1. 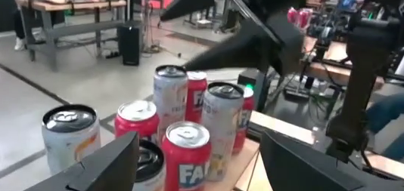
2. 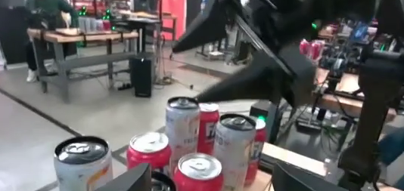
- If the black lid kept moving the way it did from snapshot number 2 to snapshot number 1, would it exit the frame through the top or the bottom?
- the top
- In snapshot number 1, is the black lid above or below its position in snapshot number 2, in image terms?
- above
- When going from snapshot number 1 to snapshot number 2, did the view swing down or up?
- up
